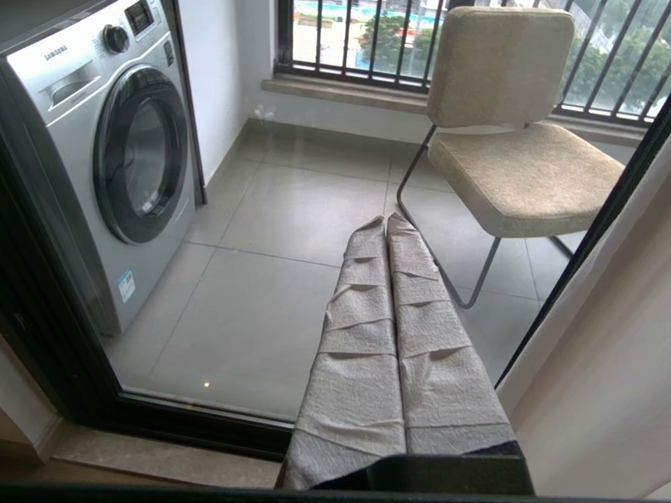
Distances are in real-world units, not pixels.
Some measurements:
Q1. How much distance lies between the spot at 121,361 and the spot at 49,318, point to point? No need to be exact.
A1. 0.41 m

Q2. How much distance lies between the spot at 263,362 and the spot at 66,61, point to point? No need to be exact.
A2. 0.87 m

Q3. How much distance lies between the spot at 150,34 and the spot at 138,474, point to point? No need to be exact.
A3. 1.07 m

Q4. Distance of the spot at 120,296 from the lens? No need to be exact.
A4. 1.22 m

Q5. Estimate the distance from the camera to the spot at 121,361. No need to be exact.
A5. 1.27 m

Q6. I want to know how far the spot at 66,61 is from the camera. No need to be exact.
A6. 0.90 m

